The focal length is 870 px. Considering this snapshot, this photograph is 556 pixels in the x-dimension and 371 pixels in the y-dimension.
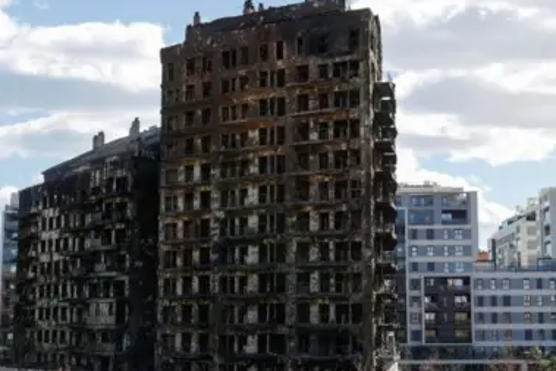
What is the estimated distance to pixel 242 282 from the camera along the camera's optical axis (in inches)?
2821

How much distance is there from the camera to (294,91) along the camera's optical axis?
71277 mm

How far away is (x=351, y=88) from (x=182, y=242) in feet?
66.2

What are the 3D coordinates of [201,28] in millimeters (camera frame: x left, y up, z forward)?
(6957, 14360, 79984)

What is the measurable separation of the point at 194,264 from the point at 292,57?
19.4 meters

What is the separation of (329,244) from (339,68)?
14154mm

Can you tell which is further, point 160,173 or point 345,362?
point 160,173

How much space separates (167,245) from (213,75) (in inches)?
607

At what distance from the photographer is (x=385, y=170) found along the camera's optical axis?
7155 cm

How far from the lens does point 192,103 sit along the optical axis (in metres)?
76.9

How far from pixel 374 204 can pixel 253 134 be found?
12.1m

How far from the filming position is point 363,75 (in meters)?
68.5

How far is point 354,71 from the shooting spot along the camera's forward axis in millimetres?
68942

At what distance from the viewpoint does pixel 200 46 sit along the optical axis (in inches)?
3045

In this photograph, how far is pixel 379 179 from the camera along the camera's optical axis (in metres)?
70.5

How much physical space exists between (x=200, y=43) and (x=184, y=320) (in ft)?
79.8

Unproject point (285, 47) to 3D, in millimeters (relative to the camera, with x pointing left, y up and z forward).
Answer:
(-619, 11436, 72158)

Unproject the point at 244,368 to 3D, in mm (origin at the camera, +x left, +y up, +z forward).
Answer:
(2706, -14750, 69944)

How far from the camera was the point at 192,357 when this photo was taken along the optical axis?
239 feet
